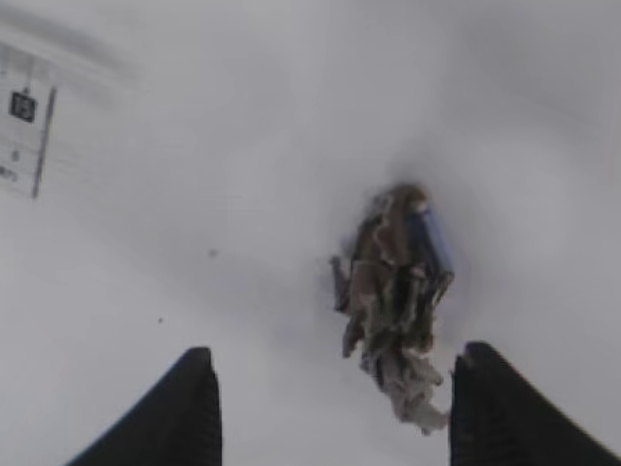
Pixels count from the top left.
Quick one: the point at [103, 440] or the point at [173, 211], which is farther out from the camera? point at [173, 211]
Check: the point at [32, 2] nearer than 22 centimetres to camera? Return a boolean. True
If you measured straight from the point at [103, 440] to the point at [32, 2] with a ruler, what would you get, in cm? Leave out the unit. 9.6
Which is closer to the camera if you compare the point at [36, 81] and the point at [45, 321]? point at [36, 81]
Which is at a greater distance from the camera, the point at [43, 423] or the point at [49, 189]? point at [43, 423]
Kindly provide the distance between the point at [173, 211] and the point at [43, 423]. Measure in cm. Leave out the unit. 7.8
Distance, the point at [45, 321] to the point at [36, 81], in cm? Leave out the unit. 7.1
